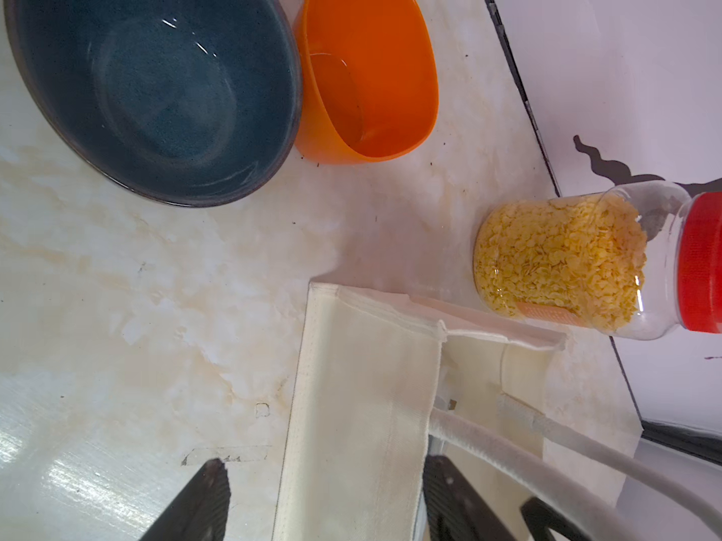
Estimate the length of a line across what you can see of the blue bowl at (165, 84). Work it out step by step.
Physical size ≈ 13.2 cm
Edge pixels: (36, 103), (300, 103)
Size in pixels = 300 - 36 = 264 px
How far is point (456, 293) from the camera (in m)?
0.40
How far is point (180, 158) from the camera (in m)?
0.23
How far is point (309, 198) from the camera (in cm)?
29.3
